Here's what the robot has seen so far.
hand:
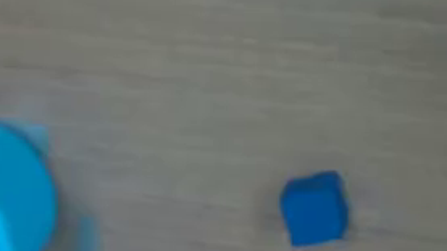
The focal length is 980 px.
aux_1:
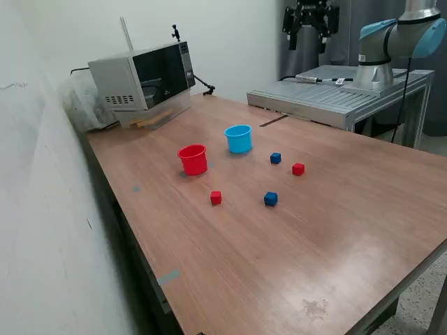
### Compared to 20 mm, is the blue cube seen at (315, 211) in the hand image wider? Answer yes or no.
yes

